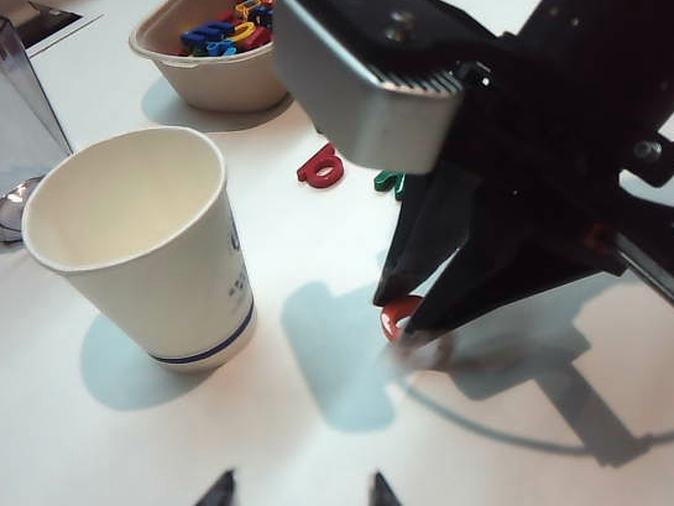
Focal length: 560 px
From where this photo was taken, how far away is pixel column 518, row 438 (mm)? Roughly 209 mm.
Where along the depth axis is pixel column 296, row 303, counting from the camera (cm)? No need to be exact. Its depth is about 27 cm.
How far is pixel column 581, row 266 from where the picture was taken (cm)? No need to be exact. 19 cm from the camera.
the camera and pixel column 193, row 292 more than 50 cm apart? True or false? False.
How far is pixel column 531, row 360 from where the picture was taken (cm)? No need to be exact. I'd estimate 23 cm.
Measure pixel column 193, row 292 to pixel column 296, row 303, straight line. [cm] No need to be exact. ~7 cm
